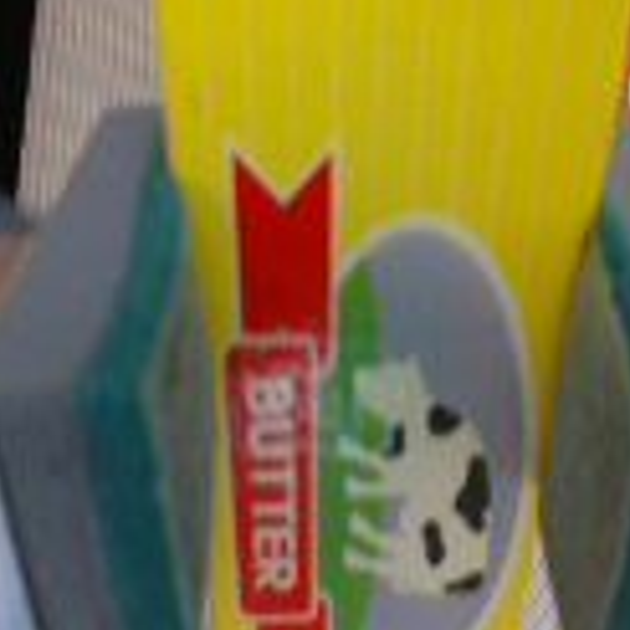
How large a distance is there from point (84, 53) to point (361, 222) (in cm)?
11.3

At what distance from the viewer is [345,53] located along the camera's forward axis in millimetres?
63

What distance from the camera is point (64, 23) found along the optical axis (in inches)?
6.05

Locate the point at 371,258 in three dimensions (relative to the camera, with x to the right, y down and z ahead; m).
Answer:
(0.006, -0.005, 0.071)

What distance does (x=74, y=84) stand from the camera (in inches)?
6.16

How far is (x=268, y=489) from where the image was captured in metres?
0.081

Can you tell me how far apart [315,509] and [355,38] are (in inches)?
1.75

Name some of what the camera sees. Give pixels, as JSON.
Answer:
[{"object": "yellow butter packet", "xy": [402, 268]}]

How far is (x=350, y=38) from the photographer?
6.3 cm

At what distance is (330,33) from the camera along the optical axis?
62 mm

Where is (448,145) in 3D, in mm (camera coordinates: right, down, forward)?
(14, -13, 66)

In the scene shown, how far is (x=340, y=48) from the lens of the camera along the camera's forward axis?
6.3 centimetres

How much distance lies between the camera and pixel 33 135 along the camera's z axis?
15.8 centimetres
